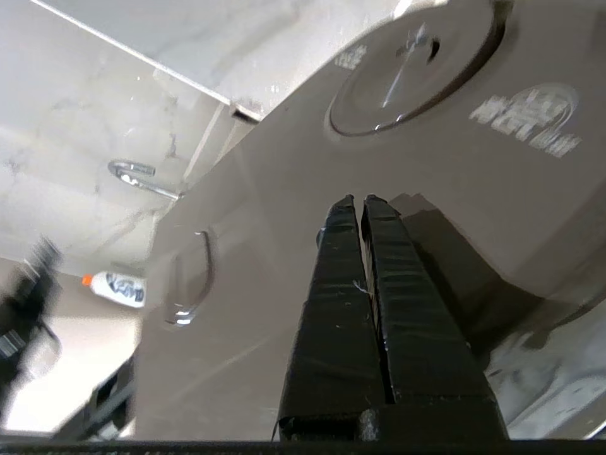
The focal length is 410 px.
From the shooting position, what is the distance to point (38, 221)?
49.31 inches

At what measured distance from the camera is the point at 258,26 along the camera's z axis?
649 mm

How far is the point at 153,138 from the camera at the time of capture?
47.77 inches

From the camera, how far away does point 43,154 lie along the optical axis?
3.806 feet

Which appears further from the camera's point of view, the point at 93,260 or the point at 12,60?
the point at 93,260

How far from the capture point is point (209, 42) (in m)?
0.647

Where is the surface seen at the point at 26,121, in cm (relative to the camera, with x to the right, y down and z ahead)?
(-72.6, -27.9, 110.8)

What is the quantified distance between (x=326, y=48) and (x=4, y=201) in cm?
104.9

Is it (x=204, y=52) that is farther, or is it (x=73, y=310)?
(x=73, y=310)

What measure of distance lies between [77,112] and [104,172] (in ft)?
0.591

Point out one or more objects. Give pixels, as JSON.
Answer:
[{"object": "round steam vent", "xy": [413, 70]}, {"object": "lid", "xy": [495, 189]}]

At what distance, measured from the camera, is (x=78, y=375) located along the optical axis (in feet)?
3.465

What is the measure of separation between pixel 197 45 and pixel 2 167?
2.743ft

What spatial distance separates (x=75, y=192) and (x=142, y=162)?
0.693 feet

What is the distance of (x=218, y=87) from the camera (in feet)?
2.240

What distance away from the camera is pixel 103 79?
1102 millimetres

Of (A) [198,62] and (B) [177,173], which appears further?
(B) [177,173]

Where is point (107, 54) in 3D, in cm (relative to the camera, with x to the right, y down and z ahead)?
(-49.6, -43.9, 106.1)
